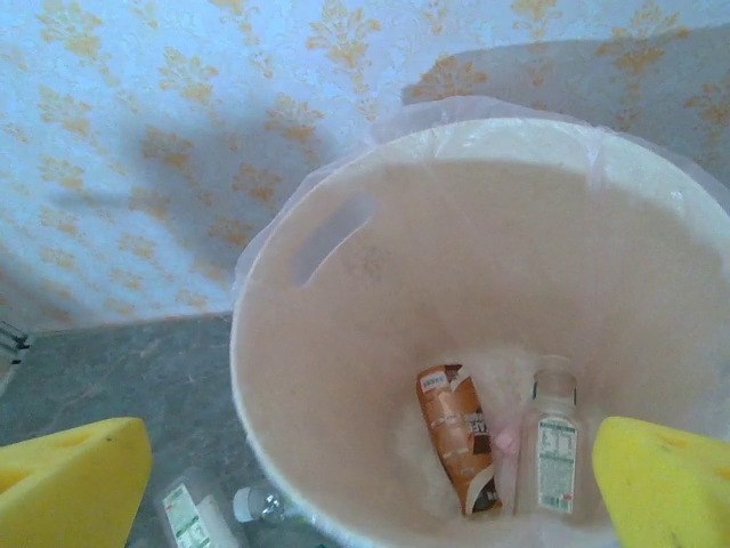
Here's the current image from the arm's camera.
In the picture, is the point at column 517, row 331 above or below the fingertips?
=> above
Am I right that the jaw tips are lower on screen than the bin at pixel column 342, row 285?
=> yes
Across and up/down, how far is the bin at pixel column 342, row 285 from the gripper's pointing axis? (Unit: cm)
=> left by 2.2 cm / down by 9.9 cm
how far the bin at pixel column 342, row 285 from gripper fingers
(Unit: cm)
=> 27.4 cm
